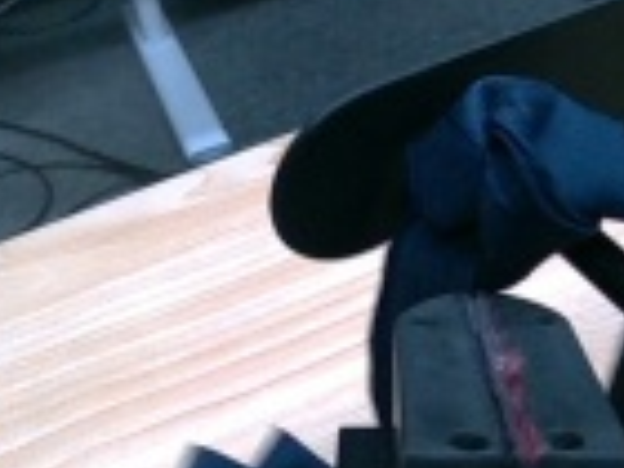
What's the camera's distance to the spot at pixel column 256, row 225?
39.4 centimeters
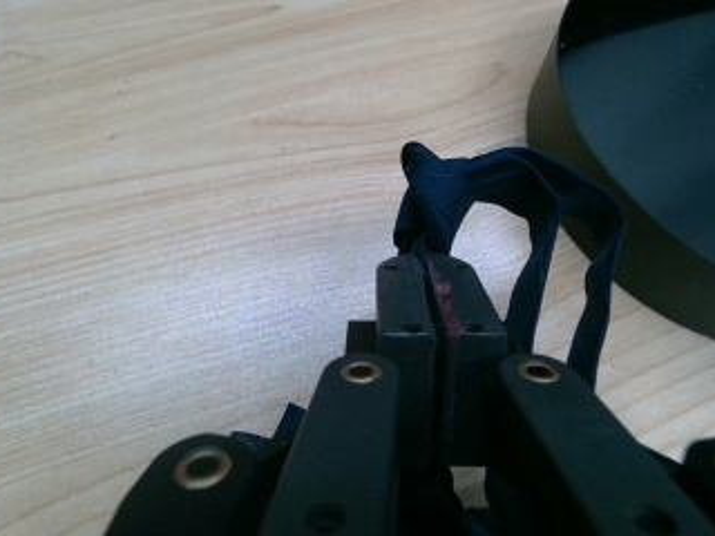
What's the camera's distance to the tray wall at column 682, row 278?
12.7 centimeters
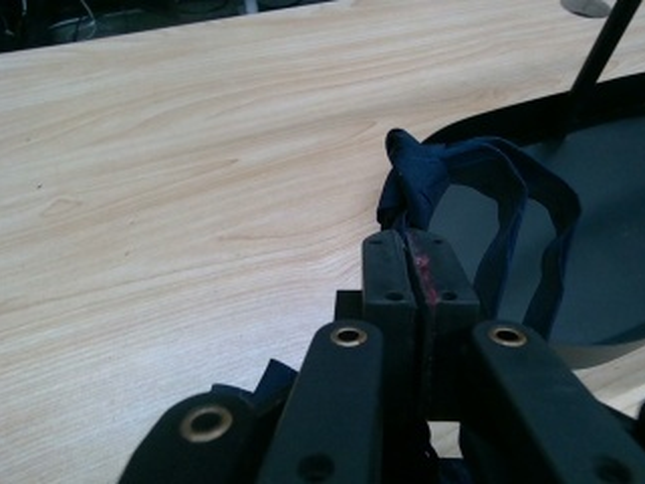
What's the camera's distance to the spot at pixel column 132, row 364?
20.5 centimeters
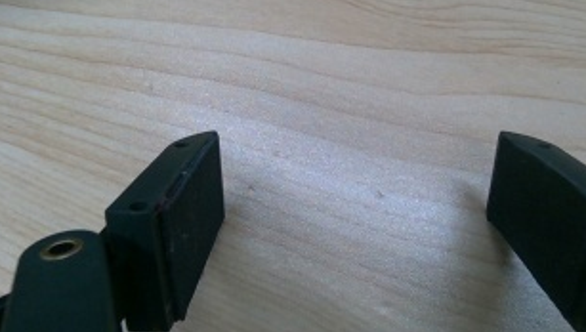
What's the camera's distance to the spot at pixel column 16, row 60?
13.2 centimeters
